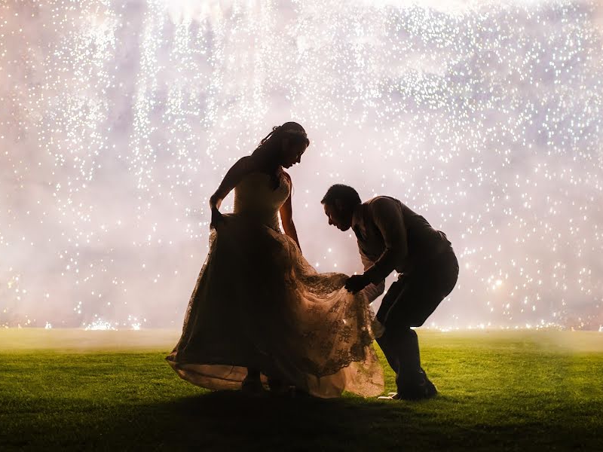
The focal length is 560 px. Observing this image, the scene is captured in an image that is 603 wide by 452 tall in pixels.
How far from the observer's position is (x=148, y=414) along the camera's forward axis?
4.44m

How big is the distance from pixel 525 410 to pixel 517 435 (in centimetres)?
96

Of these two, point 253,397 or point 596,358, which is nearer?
point 253,397

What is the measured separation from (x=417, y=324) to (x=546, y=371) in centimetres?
329

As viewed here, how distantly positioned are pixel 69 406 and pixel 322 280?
8.19 ft

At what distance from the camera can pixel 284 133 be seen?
17.4 ft

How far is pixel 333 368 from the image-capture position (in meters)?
4.93

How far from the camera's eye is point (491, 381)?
650 centimetres

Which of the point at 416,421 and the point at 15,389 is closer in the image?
the point at 416,421

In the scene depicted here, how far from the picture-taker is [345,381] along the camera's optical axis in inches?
204

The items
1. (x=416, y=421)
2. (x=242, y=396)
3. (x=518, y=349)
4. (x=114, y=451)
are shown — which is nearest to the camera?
(x=114, y=451)

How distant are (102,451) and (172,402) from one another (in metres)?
1.59

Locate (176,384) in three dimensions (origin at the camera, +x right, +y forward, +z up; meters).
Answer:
(-1.37, 6.18, -1.74)

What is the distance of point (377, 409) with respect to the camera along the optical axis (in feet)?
15.4

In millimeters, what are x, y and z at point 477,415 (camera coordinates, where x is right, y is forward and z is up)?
(1405, 4460, -1514)

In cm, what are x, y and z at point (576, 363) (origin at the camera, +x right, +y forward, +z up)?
(423, 856, -211)

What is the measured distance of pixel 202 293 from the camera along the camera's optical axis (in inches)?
201

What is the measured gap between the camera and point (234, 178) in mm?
5143

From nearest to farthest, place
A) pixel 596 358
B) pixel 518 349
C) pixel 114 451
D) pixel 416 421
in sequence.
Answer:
1. pixel 114 451
2. pixel 416 421
3. pixel 596 358
4. pixel 518 349

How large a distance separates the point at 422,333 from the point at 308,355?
493 inches

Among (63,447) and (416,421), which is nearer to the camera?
(63,447)

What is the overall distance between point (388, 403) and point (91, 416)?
2476 mm

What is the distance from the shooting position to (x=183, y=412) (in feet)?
14.8
